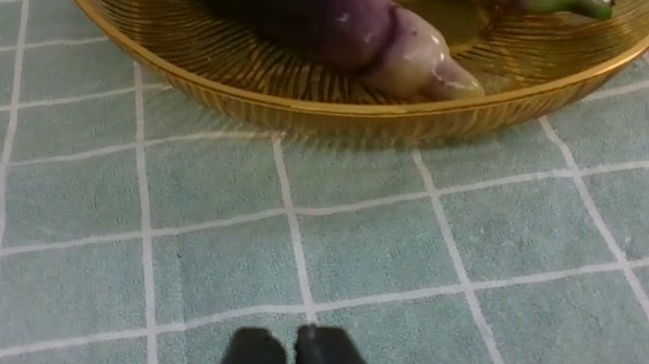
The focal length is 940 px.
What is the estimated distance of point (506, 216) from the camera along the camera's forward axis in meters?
0.302

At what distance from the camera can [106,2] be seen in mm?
366

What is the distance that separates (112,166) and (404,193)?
0.101 meters

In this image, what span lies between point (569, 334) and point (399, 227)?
0.061 metres

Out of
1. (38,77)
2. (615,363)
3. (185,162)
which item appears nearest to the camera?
(615,363)

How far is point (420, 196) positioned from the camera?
12.19 inches

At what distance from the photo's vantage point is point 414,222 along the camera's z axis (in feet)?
0.988

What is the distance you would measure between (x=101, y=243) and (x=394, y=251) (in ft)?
0.303

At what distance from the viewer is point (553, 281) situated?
28.3 centimetres

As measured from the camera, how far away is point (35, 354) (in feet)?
0.871

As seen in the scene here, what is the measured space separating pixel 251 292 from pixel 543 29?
0.570 feet

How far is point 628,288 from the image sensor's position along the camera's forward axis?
0.921 ft

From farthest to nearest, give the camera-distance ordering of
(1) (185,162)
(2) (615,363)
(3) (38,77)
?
(3) (38,77), (1) (185,162), (2) (615,363)

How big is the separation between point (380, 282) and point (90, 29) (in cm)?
18.3

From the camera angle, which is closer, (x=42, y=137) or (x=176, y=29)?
(x=42, y=137)

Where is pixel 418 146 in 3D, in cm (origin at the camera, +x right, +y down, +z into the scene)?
(3.2, -1.2, 32.8)

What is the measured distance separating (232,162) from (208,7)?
0.095 m

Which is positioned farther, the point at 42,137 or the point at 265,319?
the point at 42,137

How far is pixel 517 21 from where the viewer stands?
383 mm

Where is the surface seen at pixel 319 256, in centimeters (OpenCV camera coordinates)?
(-0.2, 2.3, 29.1)

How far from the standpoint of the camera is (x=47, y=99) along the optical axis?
355 millimetres

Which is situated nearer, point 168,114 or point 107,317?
point 107,317

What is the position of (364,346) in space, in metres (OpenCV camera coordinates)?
(0.011, 0.046, 0.266)
